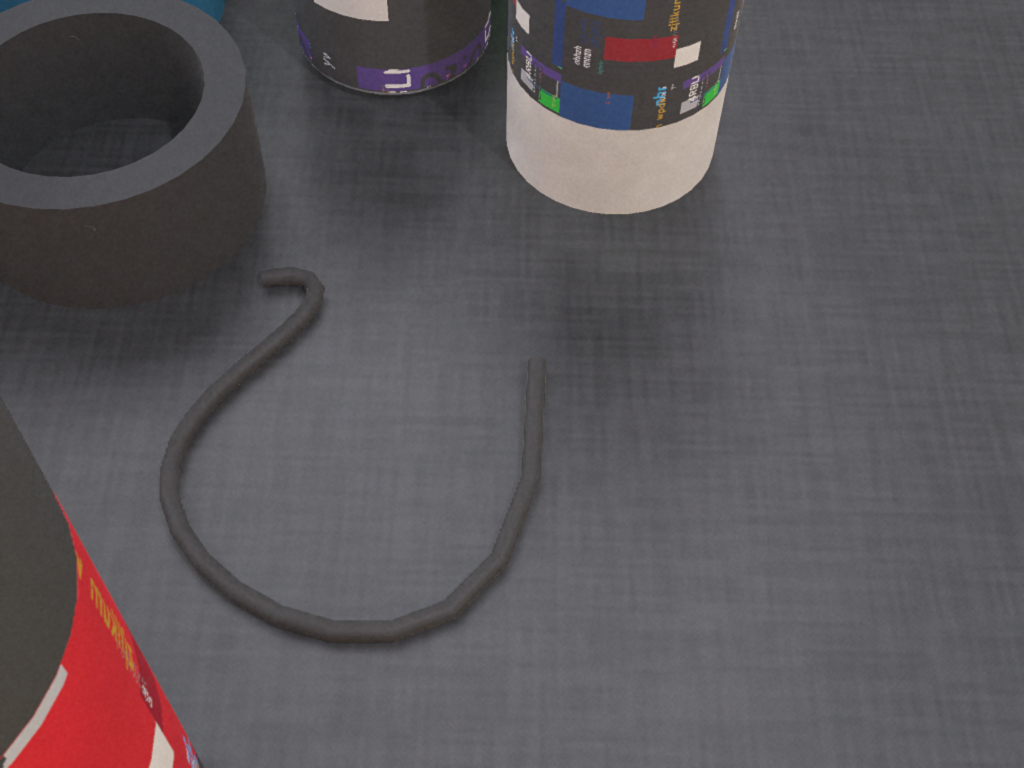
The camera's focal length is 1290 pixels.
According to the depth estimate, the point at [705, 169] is 46.0 cm from the camera.
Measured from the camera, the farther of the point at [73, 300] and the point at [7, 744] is the point at [73, 300].
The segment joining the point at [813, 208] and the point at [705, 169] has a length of 4.0 cm.
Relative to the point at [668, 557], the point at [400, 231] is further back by 7.0 cm.
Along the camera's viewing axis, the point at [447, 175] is 46.0 cm out.
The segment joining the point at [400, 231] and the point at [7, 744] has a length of 28.0 cm.
